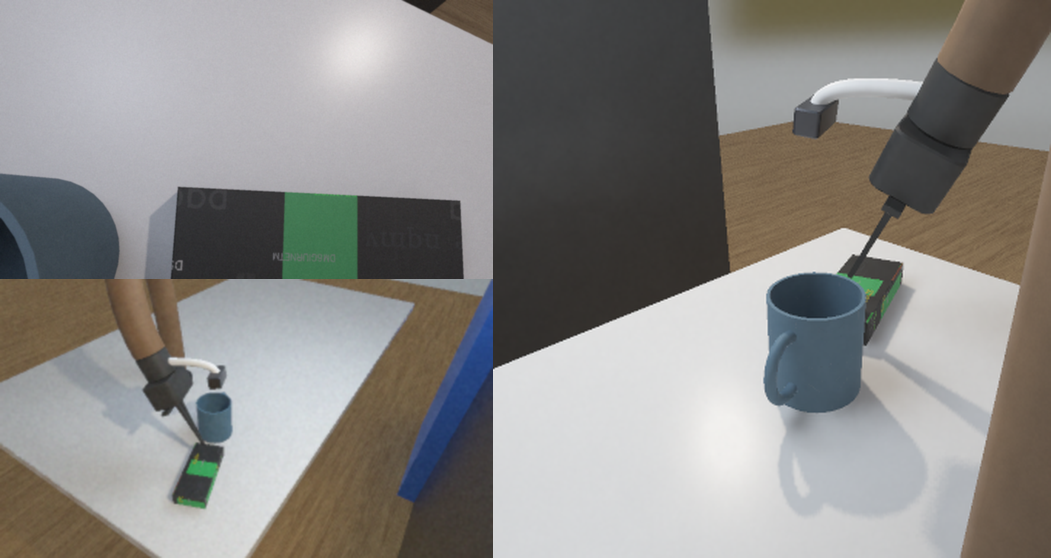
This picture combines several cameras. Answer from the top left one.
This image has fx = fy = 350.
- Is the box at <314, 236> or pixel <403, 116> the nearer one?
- The box at <314, 236> is in front.
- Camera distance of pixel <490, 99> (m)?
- That's 0.227 m.
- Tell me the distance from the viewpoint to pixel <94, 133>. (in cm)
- 19.8 cm from the camera.
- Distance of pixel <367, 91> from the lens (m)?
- 0.219 m from the camera.
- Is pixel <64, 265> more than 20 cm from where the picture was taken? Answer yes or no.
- No
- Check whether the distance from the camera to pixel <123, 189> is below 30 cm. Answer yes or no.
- Yes
